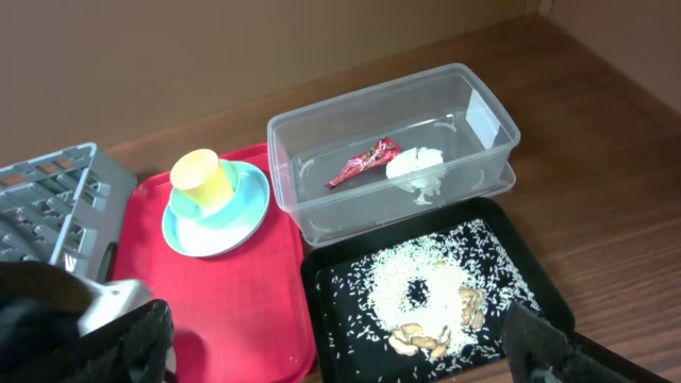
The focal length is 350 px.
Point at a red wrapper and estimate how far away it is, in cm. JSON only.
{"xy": [386, 149], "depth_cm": 55.6}
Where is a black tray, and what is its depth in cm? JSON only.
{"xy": [441, 219], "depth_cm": 46.7}
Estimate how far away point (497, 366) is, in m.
0.37
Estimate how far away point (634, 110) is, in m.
0.53
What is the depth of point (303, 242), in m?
0.51
